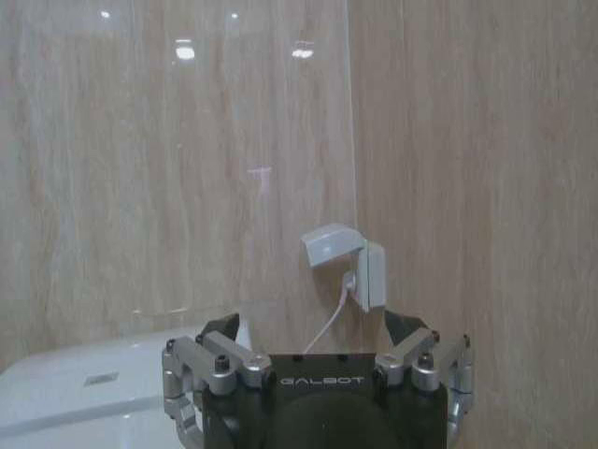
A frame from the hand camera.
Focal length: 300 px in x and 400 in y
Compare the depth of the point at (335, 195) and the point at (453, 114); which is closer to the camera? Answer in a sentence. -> It's the point at (453, 114).
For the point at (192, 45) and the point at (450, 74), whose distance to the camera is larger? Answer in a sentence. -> The point at (192, 45) is more distant.
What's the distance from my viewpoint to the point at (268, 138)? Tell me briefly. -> Looks like 68.4 cm.
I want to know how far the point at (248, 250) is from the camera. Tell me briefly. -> Maybe 67.2 cm.
